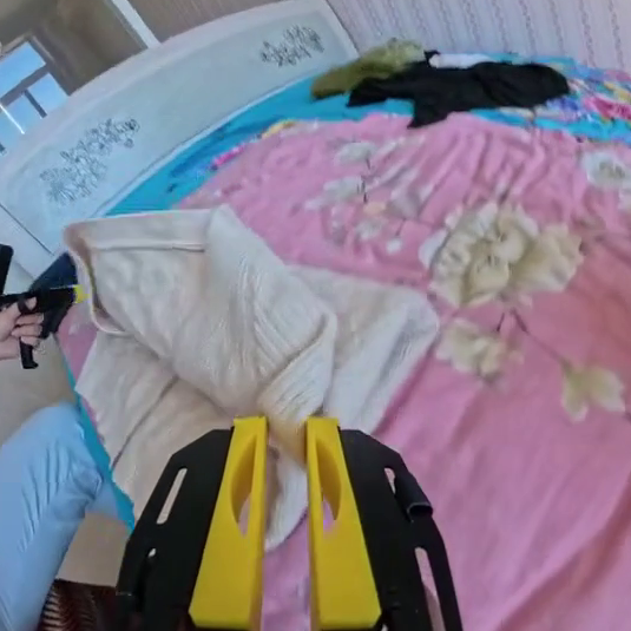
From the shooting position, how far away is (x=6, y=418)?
52.40 inches

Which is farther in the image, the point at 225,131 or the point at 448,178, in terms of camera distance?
the point at 225,131

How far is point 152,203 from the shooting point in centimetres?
120.3

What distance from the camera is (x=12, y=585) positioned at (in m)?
0.26

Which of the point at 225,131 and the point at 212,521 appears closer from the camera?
the point at 212,521

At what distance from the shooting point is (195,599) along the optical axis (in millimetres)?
45

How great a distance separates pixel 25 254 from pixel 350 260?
4.990ft

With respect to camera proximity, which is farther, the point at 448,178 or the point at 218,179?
the point at 218,179

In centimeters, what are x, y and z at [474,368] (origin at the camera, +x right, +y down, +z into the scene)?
(14.6, 4.1, 28.4)

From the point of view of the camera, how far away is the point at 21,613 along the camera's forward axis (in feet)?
0.81

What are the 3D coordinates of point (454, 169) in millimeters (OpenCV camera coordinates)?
(238, -266, 546)

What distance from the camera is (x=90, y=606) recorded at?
0.38 metres

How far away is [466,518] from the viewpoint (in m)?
0.20

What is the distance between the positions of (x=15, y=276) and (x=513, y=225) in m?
1.83

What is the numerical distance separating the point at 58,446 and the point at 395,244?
27.75 inches

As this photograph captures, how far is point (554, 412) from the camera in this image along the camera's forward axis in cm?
22.4

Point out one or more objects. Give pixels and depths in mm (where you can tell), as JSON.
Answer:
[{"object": "shirt", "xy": [214, 314]}, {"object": "quilt", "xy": [545, 408], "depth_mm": 229}, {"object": "white headboard", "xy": [168, 125]}]

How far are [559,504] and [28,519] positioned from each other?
2.458ft
